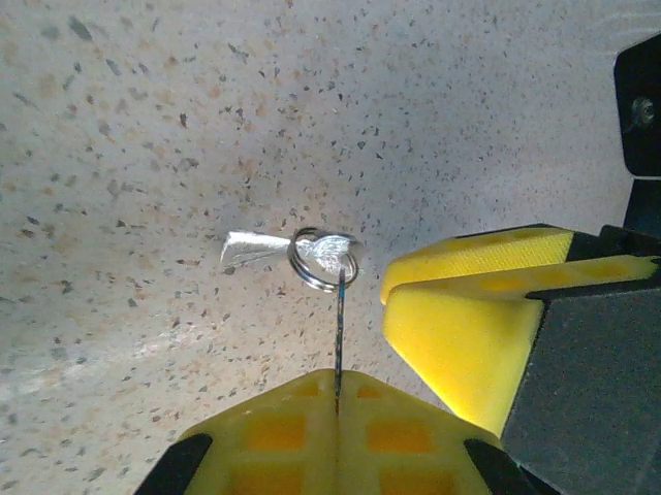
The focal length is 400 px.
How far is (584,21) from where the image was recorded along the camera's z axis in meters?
0.276

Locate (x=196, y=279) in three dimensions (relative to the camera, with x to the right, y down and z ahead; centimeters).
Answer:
(-4.1, 1.0, 12.5)

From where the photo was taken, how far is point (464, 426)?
6.6 centimetres

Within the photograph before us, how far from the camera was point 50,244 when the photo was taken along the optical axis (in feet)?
0.315

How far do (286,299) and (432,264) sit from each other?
55mm

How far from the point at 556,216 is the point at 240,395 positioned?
294 mm

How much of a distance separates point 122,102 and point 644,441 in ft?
0.470

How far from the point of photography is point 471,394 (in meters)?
0.091

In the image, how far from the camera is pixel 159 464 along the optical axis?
2.21 inches

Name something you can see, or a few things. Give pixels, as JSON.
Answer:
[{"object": "thin silvery metal key", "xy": [338, 334]}]

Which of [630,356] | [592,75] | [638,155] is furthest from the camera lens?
[592,75]

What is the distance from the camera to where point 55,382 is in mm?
104

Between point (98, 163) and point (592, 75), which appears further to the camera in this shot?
point (592, 75)

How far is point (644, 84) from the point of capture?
0.124 meters

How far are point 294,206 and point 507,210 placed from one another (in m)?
0.176

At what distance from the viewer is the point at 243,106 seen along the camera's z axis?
12.1cm

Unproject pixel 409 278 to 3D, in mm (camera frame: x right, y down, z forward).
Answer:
(27, 11, 136)
